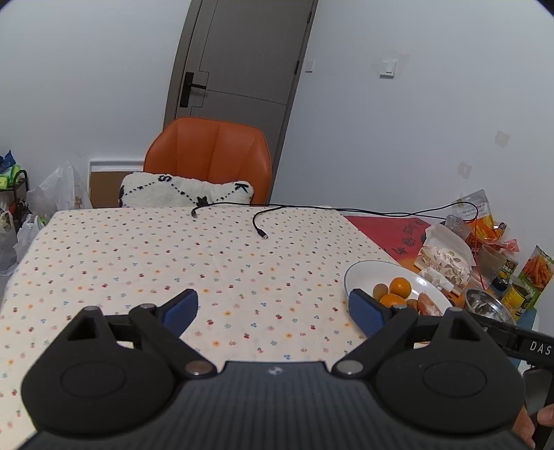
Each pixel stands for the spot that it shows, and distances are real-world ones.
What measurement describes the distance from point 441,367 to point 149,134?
174.8cm

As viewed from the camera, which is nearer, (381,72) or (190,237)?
(190,237)

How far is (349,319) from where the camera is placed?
341 millimetres

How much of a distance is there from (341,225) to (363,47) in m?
1.145

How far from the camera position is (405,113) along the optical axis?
955 mm

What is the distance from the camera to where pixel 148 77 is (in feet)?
4.054

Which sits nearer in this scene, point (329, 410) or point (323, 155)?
point (329, 410)

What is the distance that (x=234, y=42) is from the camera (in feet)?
4.385

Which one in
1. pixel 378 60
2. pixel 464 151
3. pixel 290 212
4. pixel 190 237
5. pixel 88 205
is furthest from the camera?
pixel 88 205

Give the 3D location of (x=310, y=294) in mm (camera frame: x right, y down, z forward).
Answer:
(52, 94, 377)

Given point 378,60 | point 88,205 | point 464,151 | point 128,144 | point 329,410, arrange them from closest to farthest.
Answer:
point 329,410, point 464,151, point 378,60, point 88,205, point 128,144

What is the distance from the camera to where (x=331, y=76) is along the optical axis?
135.3cm

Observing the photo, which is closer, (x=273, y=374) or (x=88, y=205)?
(x=273, y=374)

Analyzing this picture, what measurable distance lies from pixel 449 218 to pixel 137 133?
1.670 metres

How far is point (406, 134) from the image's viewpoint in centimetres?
97.1

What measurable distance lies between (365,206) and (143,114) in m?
1.417

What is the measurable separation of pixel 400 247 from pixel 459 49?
893mm

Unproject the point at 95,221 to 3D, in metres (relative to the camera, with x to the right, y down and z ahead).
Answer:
(-0.344, -0.020, 0.406)

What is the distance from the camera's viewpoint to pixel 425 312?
32.4cm

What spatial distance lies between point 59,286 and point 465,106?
48.88 inches

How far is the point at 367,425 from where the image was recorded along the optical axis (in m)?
0.039

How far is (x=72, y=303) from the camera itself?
23.6cm

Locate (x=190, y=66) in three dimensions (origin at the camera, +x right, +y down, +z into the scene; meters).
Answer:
(-0.530, -1.031, 1.311)
